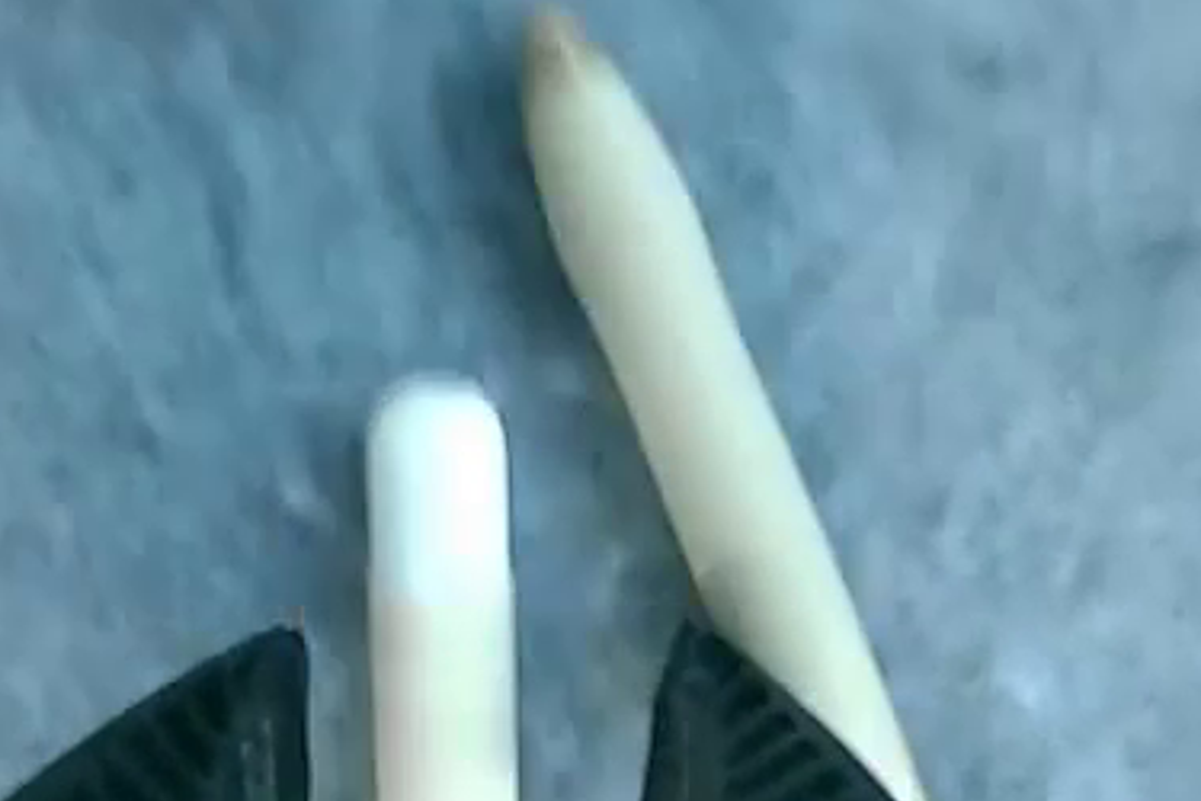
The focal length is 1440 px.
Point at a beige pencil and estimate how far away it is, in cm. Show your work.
Pixel: (702, 405)
Endpoints: (651, 464), (776, 414)
Size in the image = √((776 − 651)² + (464 − 414)²) = 135 px
Actual size ≈ 1.1 cm
Depth = focal length × actual size / size in the image = 1440 × 1.1 / 135 = 11.7 cm
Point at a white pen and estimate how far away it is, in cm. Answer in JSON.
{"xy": [443, 597], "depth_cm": 11.6}
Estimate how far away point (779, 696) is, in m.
0.111
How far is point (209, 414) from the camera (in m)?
0.120
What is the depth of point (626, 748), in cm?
12.7
